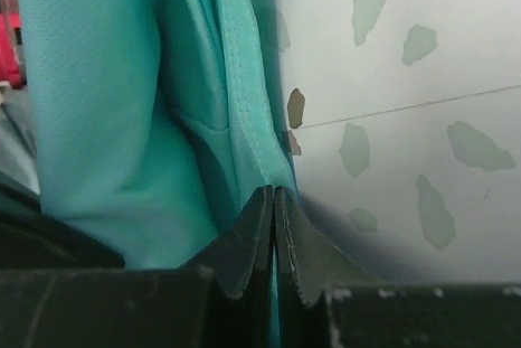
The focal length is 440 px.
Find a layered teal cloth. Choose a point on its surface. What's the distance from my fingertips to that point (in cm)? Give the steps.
Where the fingertips would meet: pixel (274, 198), depth ≈ 14.9 cm
Layered teal cloth: pixel (159, 141), depth ≈ 14.3 cm
Ahead = object depth − fingertip depth = 14.3 − 14.9 = -0.6 cm
Right of the fingertips ≈ -3.7 cm
Down from the fingertips ≈ -1.9 cm
Total distance = √(ahead² + right² + down²) = √((-0.6)² + (-3.7)² + (-1.9)²) = 4.2 cm
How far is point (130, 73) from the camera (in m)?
0.121
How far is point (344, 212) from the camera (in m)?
0.126
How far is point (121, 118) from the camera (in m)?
0.122
